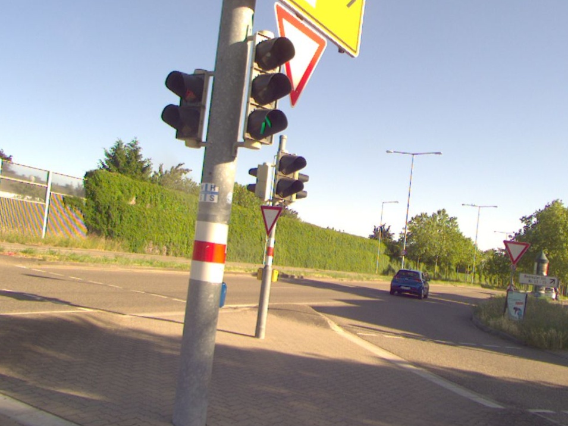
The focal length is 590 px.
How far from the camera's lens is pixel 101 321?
29.8 ft

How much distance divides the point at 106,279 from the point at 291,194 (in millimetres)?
8903

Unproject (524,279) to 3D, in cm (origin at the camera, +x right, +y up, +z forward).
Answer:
(1143, -306, 2726)

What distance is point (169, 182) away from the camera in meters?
56.6

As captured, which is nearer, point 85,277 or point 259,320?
point 259,320

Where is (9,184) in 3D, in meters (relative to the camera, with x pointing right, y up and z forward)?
(-18.08, 1.76, 39.88)

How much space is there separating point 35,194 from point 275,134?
40739mm

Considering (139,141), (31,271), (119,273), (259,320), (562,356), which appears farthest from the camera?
(139,141)

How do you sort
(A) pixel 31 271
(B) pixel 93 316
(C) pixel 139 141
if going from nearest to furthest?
(B) pixel 93 316 → (A) pixel 31 271 → (C) pixel 139 141

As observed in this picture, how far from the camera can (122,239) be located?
4596 centimetres

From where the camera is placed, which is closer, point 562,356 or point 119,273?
point 562,356

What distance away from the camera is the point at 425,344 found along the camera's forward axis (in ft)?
40.2

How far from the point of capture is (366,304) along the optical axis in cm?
2157

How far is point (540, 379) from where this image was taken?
9827 mm

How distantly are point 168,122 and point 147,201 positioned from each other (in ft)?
153

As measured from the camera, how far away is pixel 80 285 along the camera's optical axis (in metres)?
14.3

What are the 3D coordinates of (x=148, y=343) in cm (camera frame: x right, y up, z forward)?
(-188, -175, 819)

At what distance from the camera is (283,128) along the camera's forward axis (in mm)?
4630

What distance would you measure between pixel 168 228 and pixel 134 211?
450 cm

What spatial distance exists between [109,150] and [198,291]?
47.6 m

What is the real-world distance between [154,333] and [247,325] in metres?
2.60

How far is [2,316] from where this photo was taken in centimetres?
803

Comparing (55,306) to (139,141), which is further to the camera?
(139,141)
